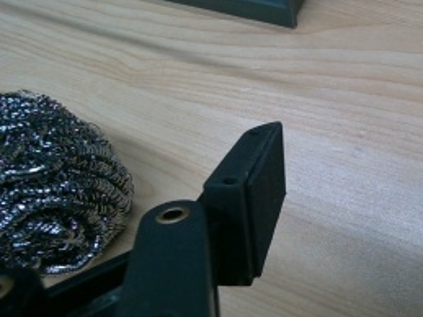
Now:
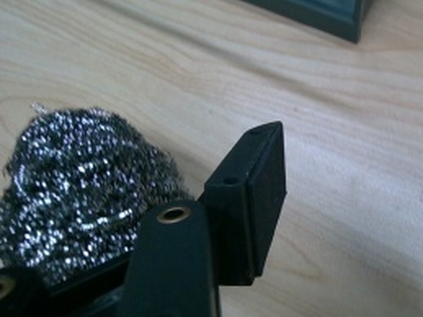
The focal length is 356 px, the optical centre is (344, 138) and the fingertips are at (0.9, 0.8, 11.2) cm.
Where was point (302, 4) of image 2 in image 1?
out of view
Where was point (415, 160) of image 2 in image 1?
[348, 121]
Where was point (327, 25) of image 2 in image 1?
[265, 15]
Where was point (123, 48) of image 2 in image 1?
[76, 57]
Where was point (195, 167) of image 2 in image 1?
[137, 150]
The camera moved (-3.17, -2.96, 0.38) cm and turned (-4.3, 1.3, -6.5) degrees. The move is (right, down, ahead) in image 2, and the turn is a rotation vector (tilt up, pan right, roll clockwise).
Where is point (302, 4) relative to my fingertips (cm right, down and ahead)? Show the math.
In image 1: out of view, so can't triangulate
Estimated depth ≈ 18.8 cm
Right of the camera = (x - centre x) * depth / focal length = (302 - 344) * 18.8 / 356 = -2.2 cm
Down from the camera = (y - centre y) * depth / focal length = (4 - 138) * 18.8 / 356 = -7.1 cm
Offset = (right, down, depth) - fingertips = (-2.2, -7.1, 18.8) - (0.9, 0.8, 11.2) = (-3.1, -7.9, 7.6) cm
Is that point where the fingertips would close? no
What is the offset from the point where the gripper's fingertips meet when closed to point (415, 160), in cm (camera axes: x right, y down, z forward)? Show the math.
In image 1: (348, 121)
Lens distortion: small
Corrected for the turn = (348, 121) rotated by (4.3, -1.3, 6.5) degrees = (343, 94)
Disparity in x = 343 - 415 = -72 px
Pixels from centre = 343 - 344 = -1 px
Depth = (focal length * move right - pixels from centre * move ahead) / disparity = (356 * (-3.17) - (-1) * 0.38) / (-72) = (-1128.52 - (-0.38)) / (-72) = -1128.14 / (-72) = 15.7 cm
Right of the camera = (x - centre x) * depth / focal length = (415 - 344) * 15.7 / 356 = 3.1 cm
Down from the camera = (y - centre y) * depth / focal length = (160 - 138) * 15.7 / 356 = 1.0 cm
Offset = (right, down, depth) - fingertips = (3.1, 1.0, 15.7) - (0.9, 0.8, 11.2) = (2.2, 0.2, 4.5) cm
Is that point where the fingertips would close? no
